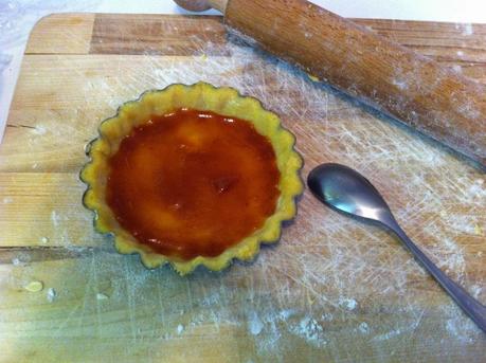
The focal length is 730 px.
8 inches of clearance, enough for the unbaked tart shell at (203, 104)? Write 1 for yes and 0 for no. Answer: 1
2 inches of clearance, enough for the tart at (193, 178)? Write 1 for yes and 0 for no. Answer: 0
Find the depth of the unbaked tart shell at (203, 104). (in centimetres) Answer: Somewhere near 41.7 centimetres.
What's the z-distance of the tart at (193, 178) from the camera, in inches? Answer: Estimated at 15.6 inches.
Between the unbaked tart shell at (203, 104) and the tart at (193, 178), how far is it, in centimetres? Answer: 4.8 centimetres or so.
